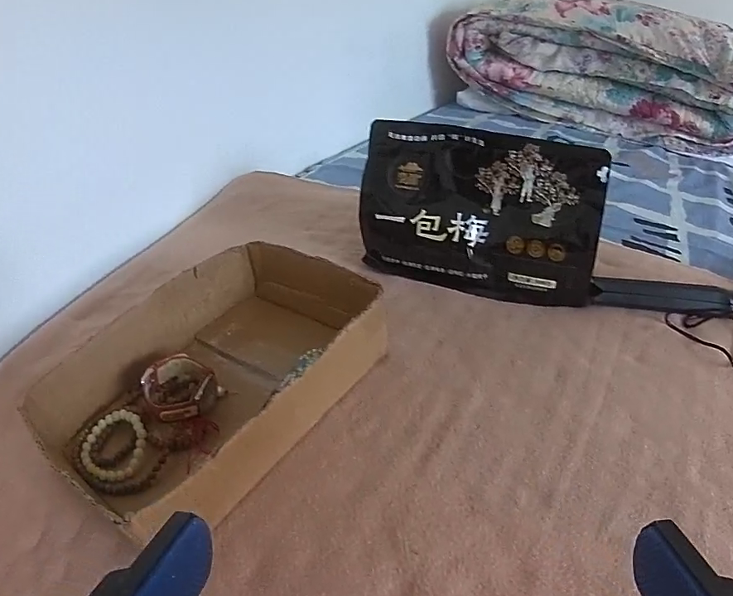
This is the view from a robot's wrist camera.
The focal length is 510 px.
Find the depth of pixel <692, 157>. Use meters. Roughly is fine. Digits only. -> 0.93
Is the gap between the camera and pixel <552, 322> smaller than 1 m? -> Yes.
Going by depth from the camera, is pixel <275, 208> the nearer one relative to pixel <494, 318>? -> No.
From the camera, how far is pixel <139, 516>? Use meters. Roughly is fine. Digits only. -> 0.23
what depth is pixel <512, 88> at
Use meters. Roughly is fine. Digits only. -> 1.07
